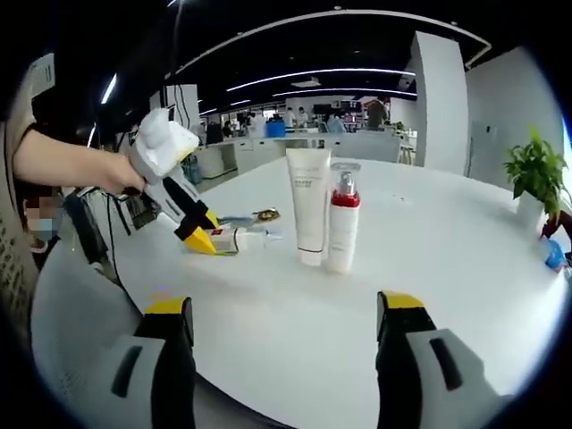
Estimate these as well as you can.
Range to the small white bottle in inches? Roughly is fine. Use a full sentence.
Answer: Relative to the camera, the small white bottle sits at a depth of 9 inches.
